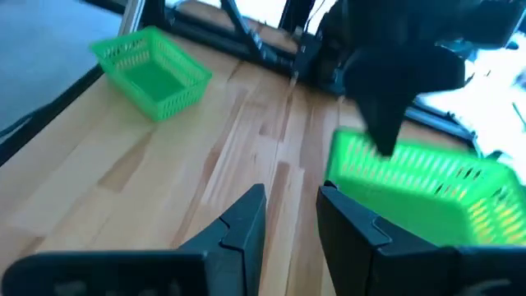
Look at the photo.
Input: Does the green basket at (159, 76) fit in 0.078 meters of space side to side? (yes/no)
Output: No
